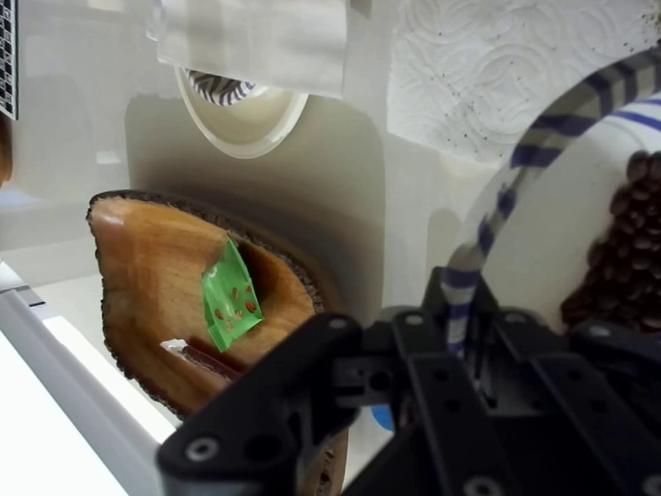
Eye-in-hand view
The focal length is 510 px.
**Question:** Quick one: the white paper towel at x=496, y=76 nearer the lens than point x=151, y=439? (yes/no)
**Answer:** yes

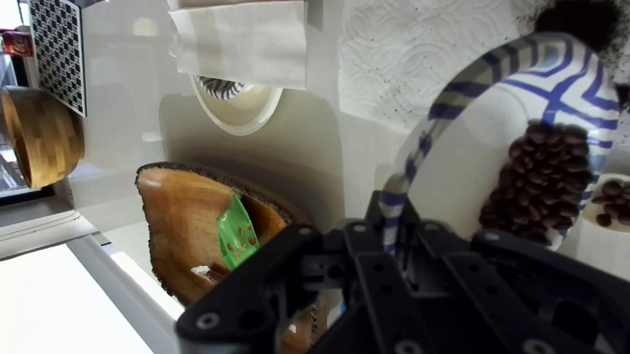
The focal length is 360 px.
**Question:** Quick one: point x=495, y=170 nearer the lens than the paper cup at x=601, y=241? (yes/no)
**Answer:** no

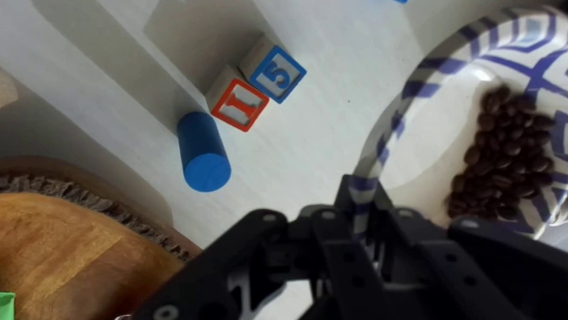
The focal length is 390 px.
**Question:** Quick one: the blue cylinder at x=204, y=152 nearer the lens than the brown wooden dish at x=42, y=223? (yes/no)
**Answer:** yes

